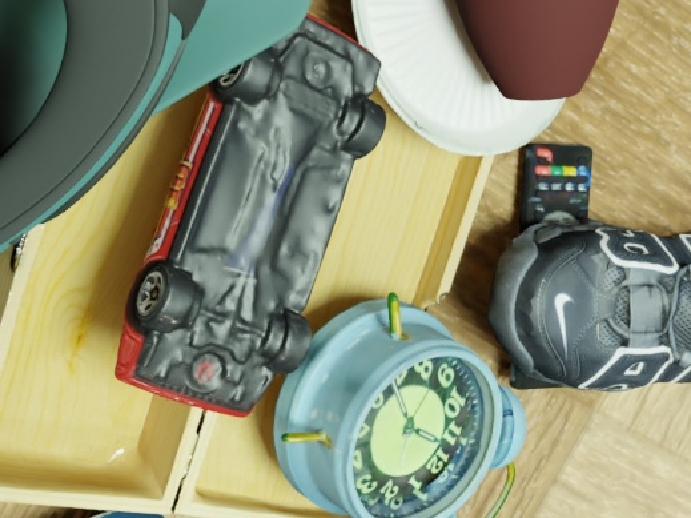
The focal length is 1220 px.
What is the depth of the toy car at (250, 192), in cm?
56.5
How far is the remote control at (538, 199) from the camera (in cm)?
70.1
